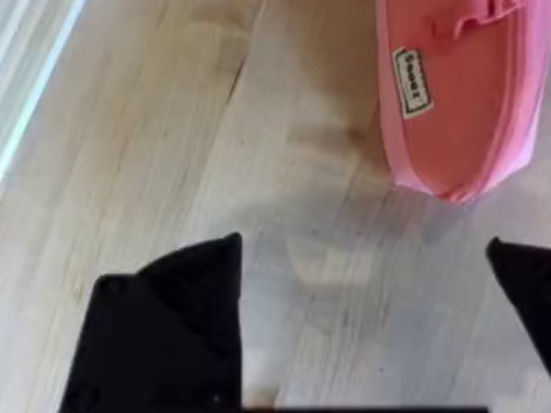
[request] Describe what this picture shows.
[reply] A pinkish-red fabric item with a small label lies at the upper right of a pale wooden surface, with black gripper parts showing at the bottom and right edge.
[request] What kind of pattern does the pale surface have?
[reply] Wood grain
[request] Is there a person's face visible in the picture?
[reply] No, there isn't.
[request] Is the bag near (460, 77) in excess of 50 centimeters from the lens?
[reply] No.
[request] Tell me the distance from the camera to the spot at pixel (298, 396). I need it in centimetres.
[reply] Around 31 centimeters.
